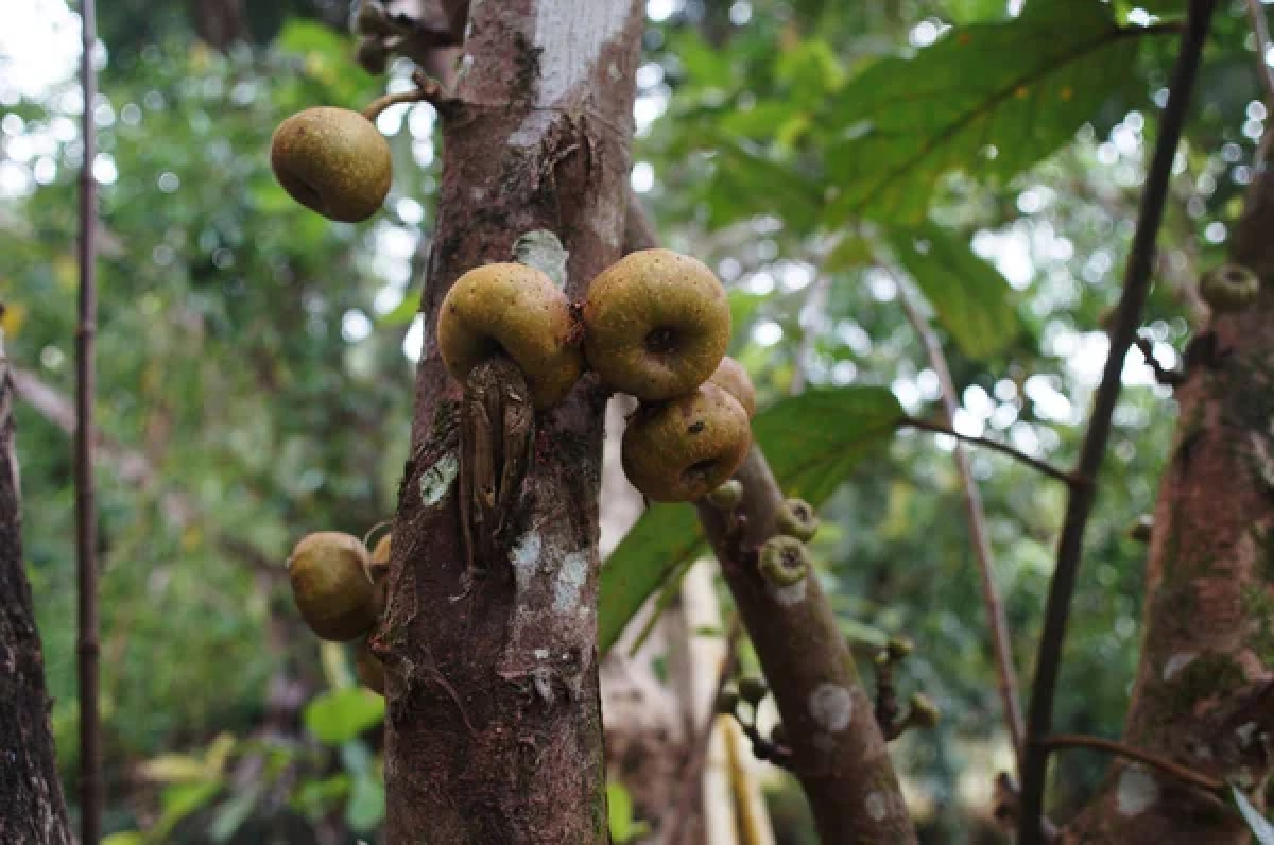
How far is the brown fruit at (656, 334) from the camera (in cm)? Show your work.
Opposite edges: (656, 248), (656, 402)
True size ~ 3.8 cm
Size in pixels = 402 - 248 = 154 px
Focal length ~ 1280 px
Depth = focal length * true size / size in pixels = 1280 * 3.8 / 154 = 31.6 cm
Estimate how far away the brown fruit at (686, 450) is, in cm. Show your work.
Opposite edges: (620, 442), (752, 442)
True size ~ 3.4 cm
Size in pixels = 752 - 620 = 132 px
Depth = focal length * true size / size in pixels = 1280 * 3.4 / 132 = 33.0 cm
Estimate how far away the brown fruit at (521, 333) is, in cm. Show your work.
Opposite edges: (436, 335), (580, 335)
True size ~ 3.4 cm
Size in pixels = 580 - 436 = 144 px
Depth = focal length * true size / size in pixels = 1280 * 3.4 / 144 = 30.2 cm
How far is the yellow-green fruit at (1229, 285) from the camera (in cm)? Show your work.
Opposite edges: (1199, 288), (1260, 288)
True size ~ 2.4 cm
Size in pixels = 1260 - 1199 = 61 px
Depth = focal length * true size / size in pixels = 1280 * 2.4 / 61 = 50.4 cm
